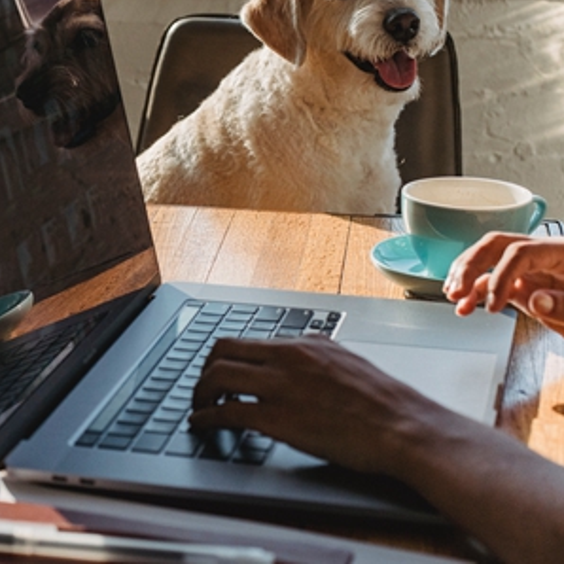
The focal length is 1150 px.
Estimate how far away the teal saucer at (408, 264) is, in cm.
121.5
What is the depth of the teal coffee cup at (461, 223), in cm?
116.4
